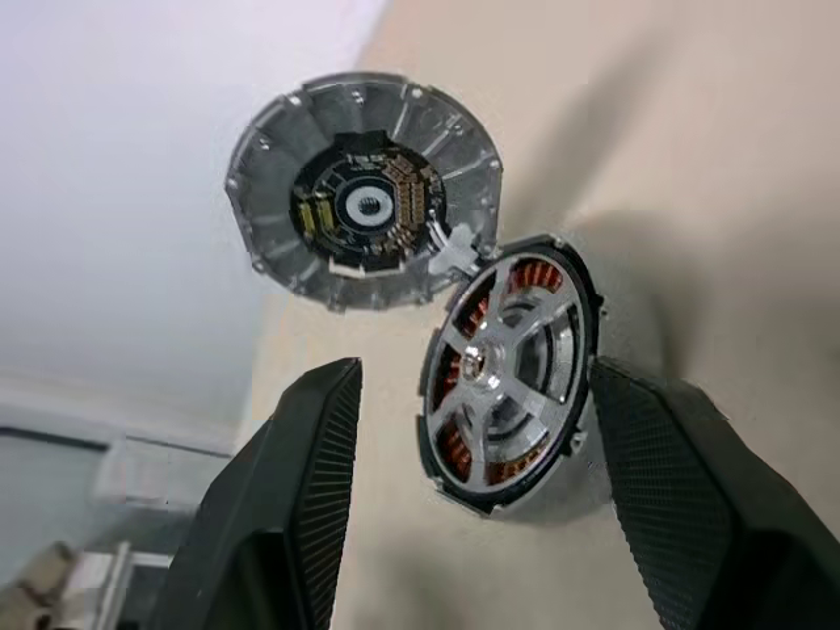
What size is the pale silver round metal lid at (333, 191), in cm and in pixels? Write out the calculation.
Actual size ≈ 8.7 cm
Edges: (229, 195), (499, 186)
Size in pixels = √((499 - 229)² + (195 - 186)²) = 270 px
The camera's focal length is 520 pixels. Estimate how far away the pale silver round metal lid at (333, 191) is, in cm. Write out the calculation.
Distance from the camera = focal length · actual size / size in pixels = 520 · 8.7 / 270 = 16.8 cm
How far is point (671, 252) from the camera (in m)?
0.16
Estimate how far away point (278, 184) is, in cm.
16.7
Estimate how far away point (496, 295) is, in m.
0.19
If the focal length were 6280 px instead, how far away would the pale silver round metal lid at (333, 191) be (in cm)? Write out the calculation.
Distance from the camera = focal length · actual size / size in pixels = 6280 · 8.7 / 270 = 202.4 cm
